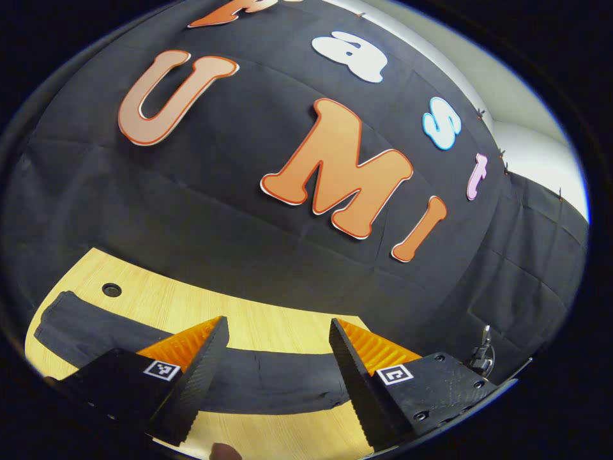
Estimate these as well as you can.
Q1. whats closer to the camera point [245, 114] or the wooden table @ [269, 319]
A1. The nearer one is point [245, 114].

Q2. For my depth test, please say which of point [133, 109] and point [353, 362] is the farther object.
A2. That would be point [133, 109].

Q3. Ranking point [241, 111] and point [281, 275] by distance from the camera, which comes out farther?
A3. Point [281, 275], I'd say.

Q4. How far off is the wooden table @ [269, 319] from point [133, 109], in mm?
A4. Close to 833 mm.

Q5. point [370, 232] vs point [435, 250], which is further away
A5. Point [435, 250] is more distant.

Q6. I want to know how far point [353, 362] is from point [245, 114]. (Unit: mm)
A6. Just about 480 mm.

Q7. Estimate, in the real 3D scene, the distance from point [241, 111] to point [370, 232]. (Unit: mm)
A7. I get 515 mm.

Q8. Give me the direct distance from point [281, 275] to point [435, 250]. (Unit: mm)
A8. Just about 701 mm.

